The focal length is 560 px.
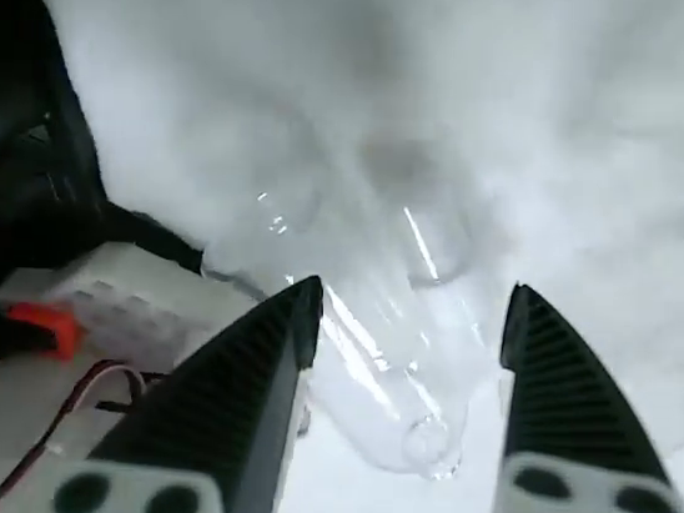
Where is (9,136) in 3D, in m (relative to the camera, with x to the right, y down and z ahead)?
(-0.089, -0.032, 0.155)

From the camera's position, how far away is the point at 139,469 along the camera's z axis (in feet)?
0.26

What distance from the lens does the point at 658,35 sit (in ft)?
0.42

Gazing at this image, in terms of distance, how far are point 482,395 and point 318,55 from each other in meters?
0.13

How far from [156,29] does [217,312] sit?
0.277 ft

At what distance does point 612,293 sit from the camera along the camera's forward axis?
0.549ft

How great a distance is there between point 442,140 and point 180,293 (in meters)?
0.09

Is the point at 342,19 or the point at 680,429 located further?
the point at 680,429

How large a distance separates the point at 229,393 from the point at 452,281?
97 millimetres

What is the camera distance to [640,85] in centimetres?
13.6

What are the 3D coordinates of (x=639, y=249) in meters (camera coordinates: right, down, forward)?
(0.085, -0.002, 0.157)

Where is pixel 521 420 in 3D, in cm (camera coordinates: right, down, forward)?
(2.9, 2.6, 9.1)

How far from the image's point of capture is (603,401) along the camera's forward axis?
9.3 centimetres

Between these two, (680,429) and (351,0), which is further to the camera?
(680,429)

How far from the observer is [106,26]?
0.497 feet

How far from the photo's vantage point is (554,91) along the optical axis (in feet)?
0.46

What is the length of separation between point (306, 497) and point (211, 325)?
5.04 inches

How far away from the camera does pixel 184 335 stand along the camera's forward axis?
0.585 ft

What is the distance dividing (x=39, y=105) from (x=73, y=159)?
0.67 inches

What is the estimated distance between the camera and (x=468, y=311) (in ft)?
0.60
